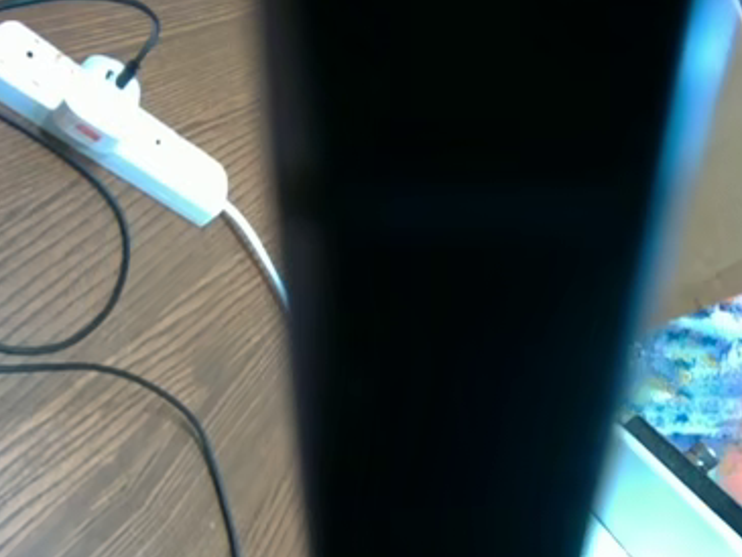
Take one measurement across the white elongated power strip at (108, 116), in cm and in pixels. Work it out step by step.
Real span ≈ 5.7 cm
Edges: (86, 154), (125, 90)
Apparent span = √((125 - 86)² + (154 - 90)²) = 75 px
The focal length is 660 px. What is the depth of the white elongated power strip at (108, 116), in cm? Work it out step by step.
Depth = focal length · real span / apparent span = 660 · 5.7 / 75 = 50.2 cm
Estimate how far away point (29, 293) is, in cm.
44.7
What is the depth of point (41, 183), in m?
0.48
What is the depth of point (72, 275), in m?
0.47
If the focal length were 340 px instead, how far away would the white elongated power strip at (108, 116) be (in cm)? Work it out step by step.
Depth = focal length · real span / apparent span = 340 · 5.7 / 75 = 25.8 cm
